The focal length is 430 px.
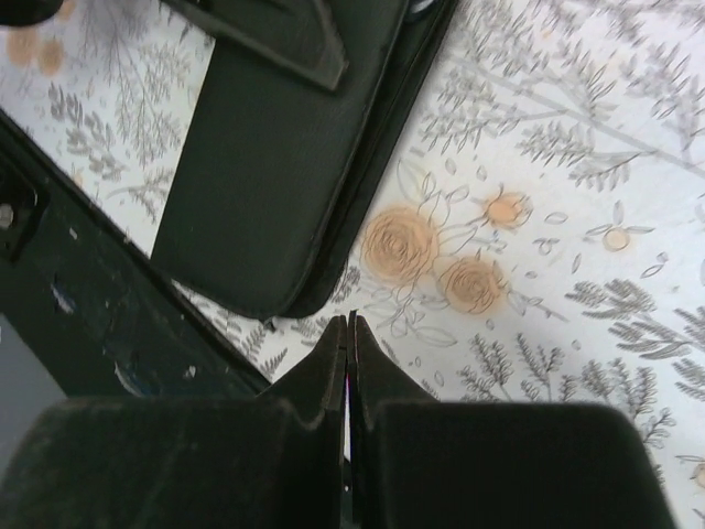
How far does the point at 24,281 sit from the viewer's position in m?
0.342

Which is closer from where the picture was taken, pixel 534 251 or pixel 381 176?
pixel 534 251

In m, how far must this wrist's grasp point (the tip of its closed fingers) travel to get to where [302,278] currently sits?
0.064

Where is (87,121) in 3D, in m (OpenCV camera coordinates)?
(-0.194, -0.108, 0.313)

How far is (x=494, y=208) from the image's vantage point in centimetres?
20.4

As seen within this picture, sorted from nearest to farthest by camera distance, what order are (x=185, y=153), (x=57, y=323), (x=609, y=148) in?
(x=609, y=148), (x=185, y=153), (x=57, y=323)

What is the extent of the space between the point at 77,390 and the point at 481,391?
28.9cm

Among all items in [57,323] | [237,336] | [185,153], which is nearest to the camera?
[185,153]

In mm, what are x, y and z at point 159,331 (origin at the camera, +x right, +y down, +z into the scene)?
(-129, 41, 287)

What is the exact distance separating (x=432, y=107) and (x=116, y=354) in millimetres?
263

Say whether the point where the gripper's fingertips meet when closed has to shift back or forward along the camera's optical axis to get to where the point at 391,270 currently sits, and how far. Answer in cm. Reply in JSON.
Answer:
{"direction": "forward", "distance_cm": 7.4}

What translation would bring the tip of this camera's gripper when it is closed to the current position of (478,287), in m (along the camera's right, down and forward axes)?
(0.061, -0.011, 0.057)

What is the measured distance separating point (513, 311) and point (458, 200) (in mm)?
59

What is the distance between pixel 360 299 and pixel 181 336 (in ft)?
0.424

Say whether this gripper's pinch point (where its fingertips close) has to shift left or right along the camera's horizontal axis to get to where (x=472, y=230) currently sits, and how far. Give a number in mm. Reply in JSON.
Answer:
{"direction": "right", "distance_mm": 58}

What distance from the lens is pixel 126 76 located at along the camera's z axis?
0.978ft

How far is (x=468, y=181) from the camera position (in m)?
0.208

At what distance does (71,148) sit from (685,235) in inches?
15.11

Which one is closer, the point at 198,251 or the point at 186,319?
the point at 198,251

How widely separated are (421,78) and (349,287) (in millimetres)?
109

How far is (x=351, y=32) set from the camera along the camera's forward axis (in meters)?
0.188

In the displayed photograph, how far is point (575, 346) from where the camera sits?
0.623 ft

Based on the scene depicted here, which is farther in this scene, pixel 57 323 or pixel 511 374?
pixel 57 323

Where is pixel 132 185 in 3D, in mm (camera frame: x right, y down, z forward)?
(-151, -57, 295)

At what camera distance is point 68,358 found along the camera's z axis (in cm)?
32.0

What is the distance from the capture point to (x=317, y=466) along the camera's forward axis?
2.02 inches

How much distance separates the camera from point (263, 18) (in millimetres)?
193
